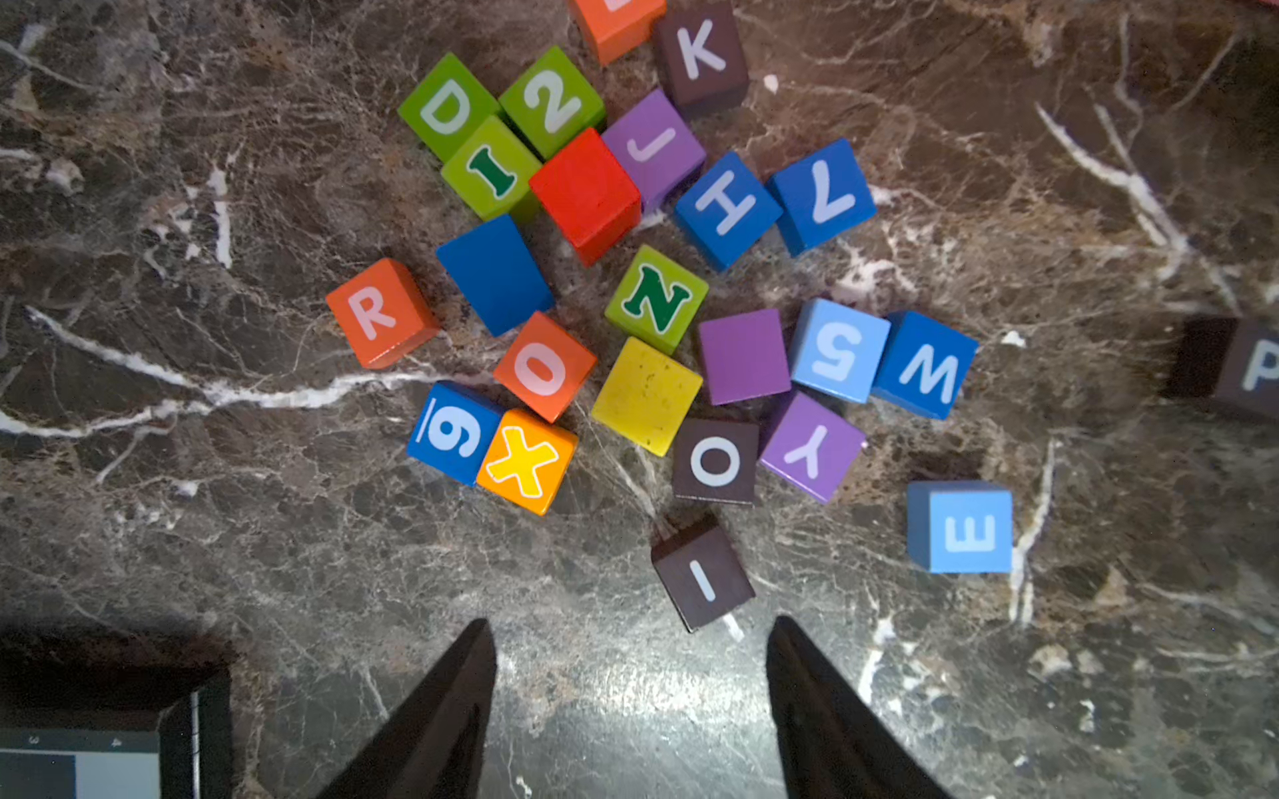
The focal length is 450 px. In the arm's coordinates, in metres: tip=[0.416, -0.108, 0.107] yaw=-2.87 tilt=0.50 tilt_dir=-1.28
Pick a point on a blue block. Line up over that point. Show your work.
Blue block: pixel (717, 195)
Where the gripper would land: (631, 525)
Gap right in the image ~ 0.033 m
Gap up in the image ~ 0.119 m
Image right, in the arm's axes = (cos(yaw), sin(yaw)) = (cos(-2.87), sin(-2.87)) = (-0.963, -0.268)
Image up, in the arm's axes = (-sin(yaw), cos(yaw)) = (0.268, -0.963)
Move = gap right * image right + gap up * image up = 0.033 * (-0.963, -0.268) + 0.119 * (0.268, -0.963) = (0.000, -0.123) m
Goal = tip + move = (0.416, -0.108) + (0.000, -0.123) = (0.416, -0.231) m
Length of the move = sqrt(0.000**2 + (-0.123)**2) = 0.123 m
Lined up before moving (within 0.02 m)? 0.123 >= 0.02, so no
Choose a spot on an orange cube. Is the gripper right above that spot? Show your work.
Orange cube: pixel (543, 370)
Where the gripper would land: (631, 525)
Gap right in the image ~ -0.032 m
Gap up in the image ~ 0.059 m
Image right, in the arm's axes = (cos(yaw), sin(yaw)) = (cos(-2.87), sin(-2.87)) = (-0.963, -0.268)
Image up, in the arm's axes = (-sin(yaw), cos(yaw)) = (0.268, -0.963)
Move = gap right * image right + gap up * image up = -0.032 * (-0.963, -0.268) + 0.059 * (0.268, -0.963) = (0.047, -0.048) m
Goal = tip + move = (0.416, -0.108) + (0.047, -0.048) = (0.463, -0.156) m
Length of the move = sqrt(0.047**2 + (-0.048)**2) = 0.067 m
Lined up (within 0.02 m)? 0.067 >= 0.02, so no
